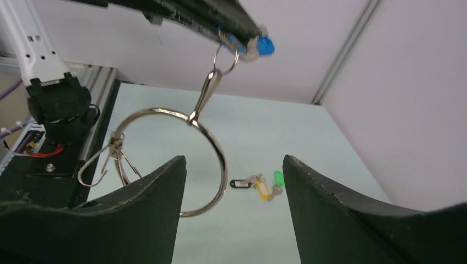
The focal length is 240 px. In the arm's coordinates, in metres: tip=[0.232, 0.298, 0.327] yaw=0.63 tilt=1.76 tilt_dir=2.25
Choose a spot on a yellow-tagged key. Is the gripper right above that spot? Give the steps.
Yellow-tagged key: at (261, 187)
Going straight down, the gripper lands: below the picture
Offset right in the picture ≈ 0.145 m
Offset up in the picture ≈ 0.227 m
Picture right, in the arm's axes = (cos(yaw), sin(yaw)) = (cos(0.63), sin(0.63)) = (0.808, 0.589)
Picture up, in the arm's axes = (-sin(yaw), cos(yaw)) = (-0.589, 0.808)
Move = offset right × picture right + offset up × picture up = 0.145 × (0.808, 0.589) + 0.227 × (-0.589, 0.808) = (-0.017, 0.269) m
Goal = tip + move = (0.232, 0.298) + (-0.017, 0.269) = (0.215, 0.567) m
Length of the move = √((-0.017)² + 0.269²) = 0.270 m
Lined up (within 0.02 m)? 0.270 ≥ 0.02, so no
